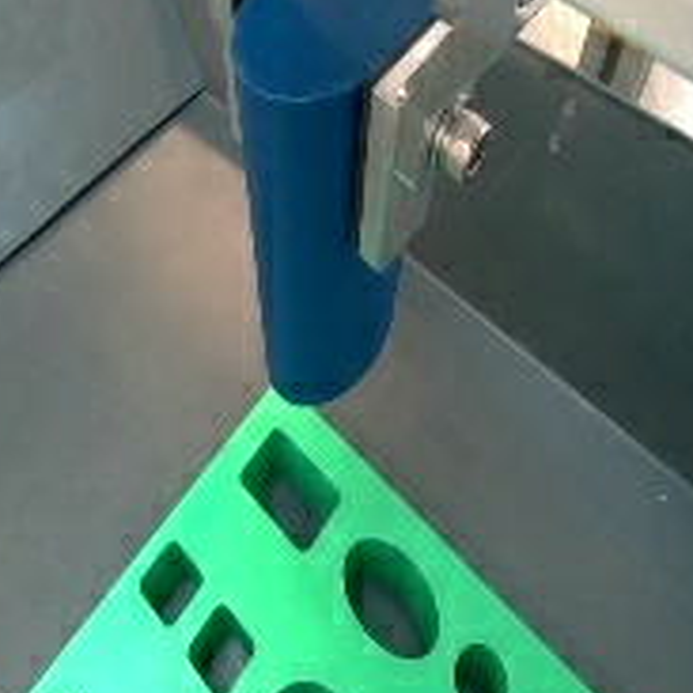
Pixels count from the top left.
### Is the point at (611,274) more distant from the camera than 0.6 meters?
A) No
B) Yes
A

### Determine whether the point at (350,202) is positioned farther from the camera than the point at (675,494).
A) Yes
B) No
B

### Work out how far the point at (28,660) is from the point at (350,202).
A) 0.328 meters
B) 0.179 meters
A

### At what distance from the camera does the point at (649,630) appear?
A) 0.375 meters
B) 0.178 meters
A

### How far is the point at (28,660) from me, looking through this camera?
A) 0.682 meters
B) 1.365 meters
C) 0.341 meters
C

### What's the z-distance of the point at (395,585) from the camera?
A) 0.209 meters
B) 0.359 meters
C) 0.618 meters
B

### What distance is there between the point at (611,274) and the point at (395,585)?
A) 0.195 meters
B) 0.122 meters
A

